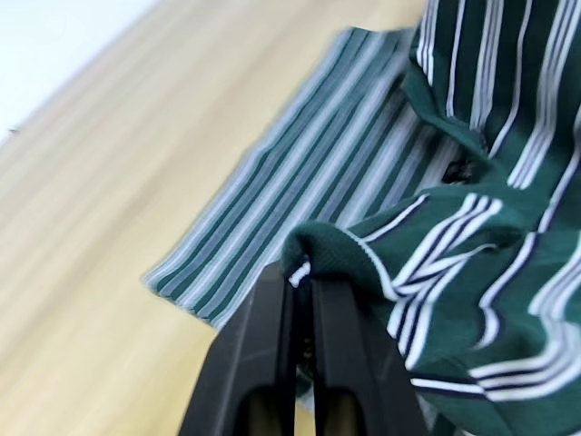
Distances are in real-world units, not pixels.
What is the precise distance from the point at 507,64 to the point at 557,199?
8.6 centimetres

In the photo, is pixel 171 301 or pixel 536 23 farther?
pixel 171 301

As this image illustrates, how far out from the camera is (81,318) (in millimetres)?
227

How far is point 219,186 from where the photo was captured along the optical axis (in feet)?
0.831

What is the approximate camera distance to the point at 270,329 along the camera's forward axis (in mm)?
61

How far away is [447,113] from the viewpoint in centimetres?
19.7

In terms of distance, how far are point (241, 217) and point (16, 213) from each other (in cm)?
36.3

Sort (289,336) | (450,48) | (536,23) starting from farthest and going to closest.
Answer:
(450,48)
(536,23)
(289,336)

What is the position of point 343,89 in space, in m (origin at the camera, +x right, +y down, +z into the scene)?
(0.046, -0.139, 0.259)

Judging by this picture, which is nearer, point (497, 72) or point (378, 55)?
point (497, 72)

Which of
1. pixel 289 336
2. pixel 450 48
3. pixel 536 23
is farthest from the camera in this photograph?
pixel 450 48

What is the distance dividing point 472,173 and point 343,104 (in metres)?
0.133

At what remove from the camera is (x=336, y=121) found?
0.790 feet

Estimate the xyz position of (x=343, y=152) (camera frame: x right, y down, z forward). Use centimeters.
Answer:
(3.9, -6.8, 22.0)

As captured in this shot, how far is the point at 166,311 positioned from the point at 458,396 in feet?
0.606

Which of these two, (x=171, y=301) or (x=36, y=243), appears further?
(x=36, y=243)

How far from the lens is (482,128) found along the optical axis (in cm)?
18.3

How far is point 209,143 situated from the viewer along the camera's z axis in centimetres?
29.5

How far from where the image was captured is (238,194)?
0.237 meters

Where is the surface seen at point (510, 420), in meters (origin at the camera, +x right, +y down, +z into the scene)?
(0.085, 0.072, 0.106)

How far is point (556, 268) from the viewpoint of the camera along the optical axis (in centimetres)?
12.7

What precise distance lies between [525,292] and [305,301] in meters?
0.115

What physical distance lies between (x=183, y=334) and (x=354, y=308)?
6.30 inches
